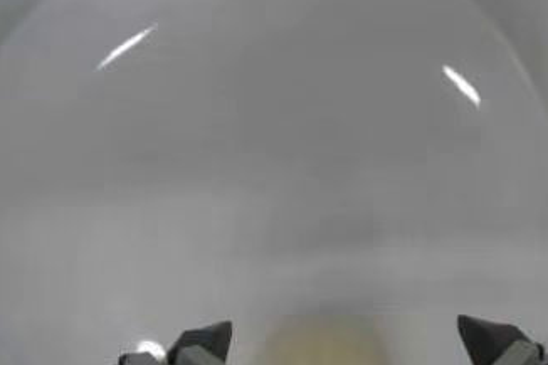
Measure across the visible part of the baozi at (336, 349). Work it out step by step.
Physical size ≈ 6.7 cm
Edge pixels: (263, 349), (384, 349)
Size in pixels = 384 - 263 = 121 px
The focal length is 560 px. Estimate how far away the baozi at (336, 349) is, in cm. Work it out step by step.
Depth = focal length × physical size / size in pixels = 560 × 6.7 / 121 = 31.0 cm
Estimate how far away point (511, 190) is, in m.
0.304
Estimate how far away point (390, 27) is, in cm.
29.3
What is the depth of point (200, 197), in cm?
29.0
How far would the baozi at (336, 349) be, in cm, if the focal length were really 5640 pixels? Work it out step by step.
Depth = focal length × physical size / size in pixels = 5640 × 6.7 / 121 = 312.3 cm
